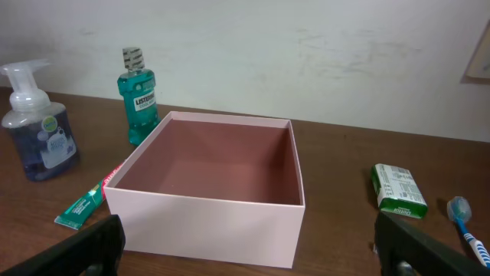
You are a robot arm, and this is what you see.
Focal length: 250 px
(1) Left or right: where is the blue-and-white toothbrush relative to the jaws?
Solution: right
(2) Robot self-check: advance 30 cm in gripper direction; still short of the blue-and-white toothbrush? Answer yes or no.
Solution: no
